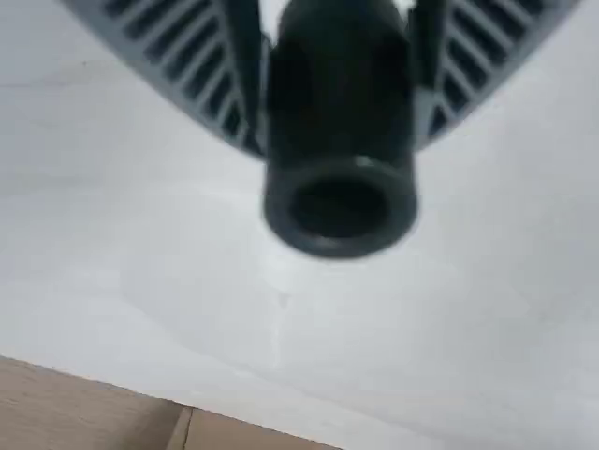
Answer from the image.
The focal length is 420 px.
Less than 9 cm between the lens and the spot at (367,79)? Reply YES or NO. YES.
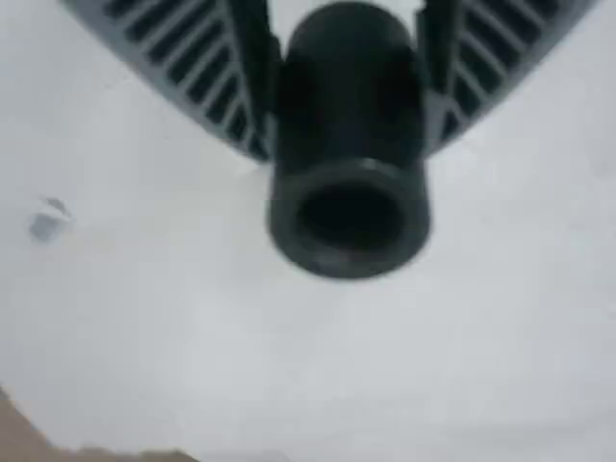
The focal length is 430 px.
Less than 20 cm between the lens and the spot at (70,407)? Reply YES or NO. NO.
